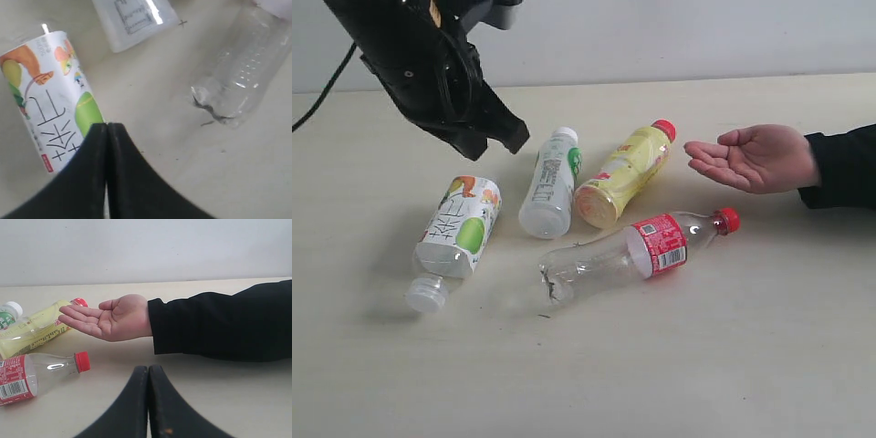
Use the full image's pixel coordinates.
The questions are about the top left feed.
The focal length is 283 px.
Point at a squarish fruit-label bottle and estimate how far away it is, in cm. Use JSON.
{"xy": [47, 102], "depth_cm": 23.4}
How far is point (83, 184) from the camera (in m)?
0.073
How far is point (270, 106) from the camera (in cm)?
28.1
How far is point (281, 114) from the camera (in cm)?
28.1
